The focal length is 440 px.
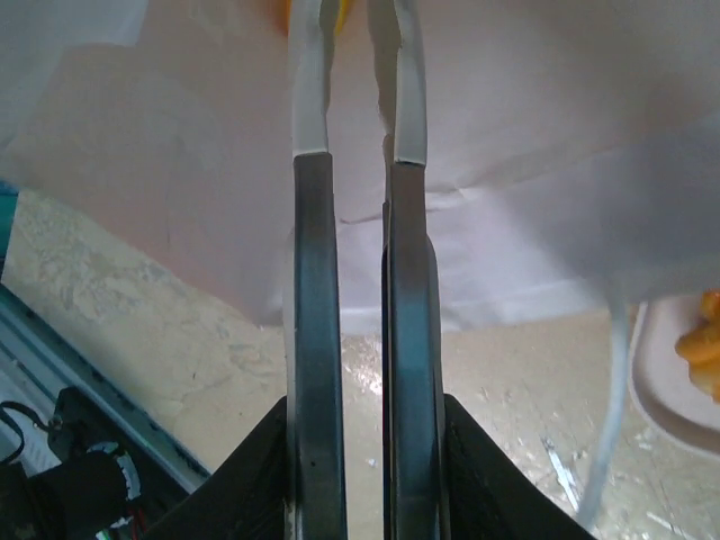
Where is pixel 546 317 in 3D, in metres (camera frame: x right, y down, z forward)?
(0.096, 0.026, 0.226)

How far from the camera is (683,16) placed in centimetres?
18.5

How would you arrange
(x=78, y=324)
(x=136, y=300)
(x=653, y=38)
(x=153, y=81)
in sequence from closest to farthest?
(x=653, y=38) → (x=153, y=81) → (x=136, y=300) → (x=78, y=324)

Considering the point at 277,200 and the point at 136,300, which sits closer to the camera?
the point at 277,200

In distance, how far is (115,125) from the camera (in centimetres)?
36.2

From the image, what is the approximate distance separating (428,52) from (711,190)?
14.8cm

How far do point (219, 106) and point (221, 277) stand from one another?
12.1cm

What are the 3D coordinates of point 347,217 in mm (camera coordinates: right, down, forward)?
(-8, -31, 277)

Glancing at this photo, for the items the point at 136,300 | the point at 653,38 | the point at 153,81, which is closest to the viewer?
the point at 653,38

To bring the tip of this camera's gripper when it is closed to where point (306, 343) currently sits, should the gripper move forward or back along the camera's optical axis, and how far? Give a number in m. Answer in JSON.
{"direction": "back", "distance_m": 0.019}

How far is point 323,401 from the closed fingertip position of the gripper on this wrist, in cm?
2.5

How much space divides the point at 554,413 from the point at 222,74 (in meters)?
0.295

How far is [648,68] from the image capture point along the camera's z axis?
19.5 cm

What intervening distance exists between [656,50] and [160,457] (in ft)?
1.395

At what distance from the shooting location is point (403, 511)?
0.071m

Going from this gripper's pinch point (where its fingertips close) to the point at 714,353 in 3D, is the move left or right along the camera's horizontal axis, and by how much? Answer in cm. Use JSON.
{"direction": "right", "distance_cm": 13.7}

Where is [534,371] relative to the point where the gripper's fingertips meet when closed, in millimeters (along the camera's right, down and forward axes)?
(90, 22, 134)

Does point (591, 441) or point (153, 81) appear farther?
point (153, 81)

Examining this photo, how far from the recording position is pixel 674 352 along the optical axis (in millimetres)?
196

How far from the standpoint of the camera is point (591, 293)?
0.720 feet

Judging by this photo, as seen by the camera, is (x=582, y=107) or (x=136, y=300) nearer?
(x=582, y=107)

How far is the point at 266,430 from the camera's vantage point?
76mm

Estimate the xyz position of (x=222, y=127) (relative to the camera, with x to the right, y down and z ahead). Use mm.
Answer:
(-96, -98, 307)

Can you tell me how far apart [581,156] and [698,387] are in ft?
0.374

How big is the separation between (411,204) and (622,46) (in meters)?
0.177

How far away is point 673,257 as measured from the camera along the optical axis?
0.202 metres

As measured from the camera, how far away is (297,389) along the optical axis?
0.075m
